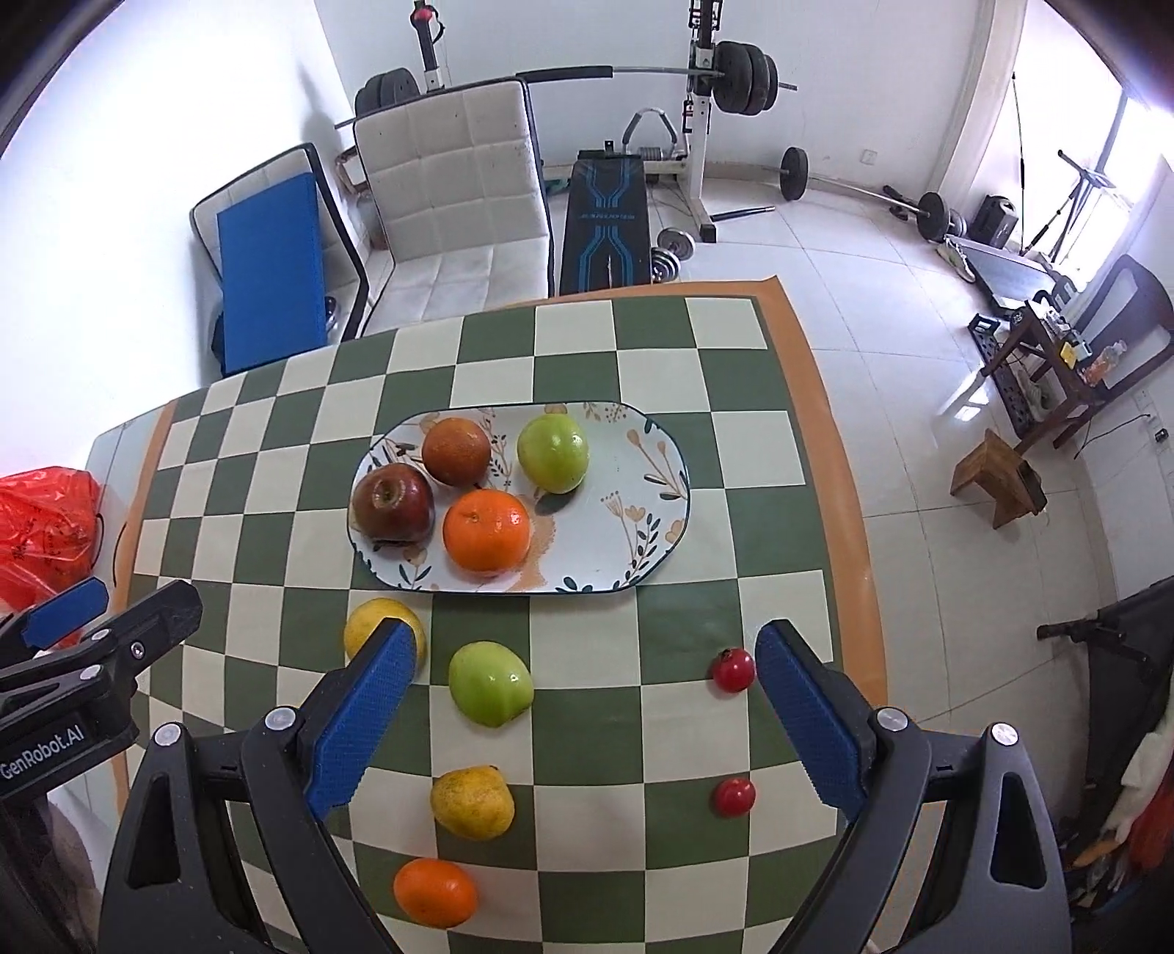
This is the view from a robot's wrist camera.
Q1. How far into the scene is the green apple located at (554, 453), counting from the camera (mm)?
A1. around 317 mm

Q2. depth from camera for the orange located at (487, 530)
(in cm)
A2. around 29.5 cm

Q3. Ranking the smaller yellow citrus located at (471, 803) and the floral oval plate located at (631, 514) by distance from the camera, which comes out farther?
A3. the floral oval plate

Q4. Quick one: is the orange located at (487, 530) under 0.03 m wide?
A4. no

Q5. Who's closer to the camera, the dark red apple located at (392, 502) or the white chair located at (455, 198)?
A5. the dark red apple

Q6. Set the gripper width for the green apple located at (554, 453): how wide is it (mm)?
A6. around 50 mm

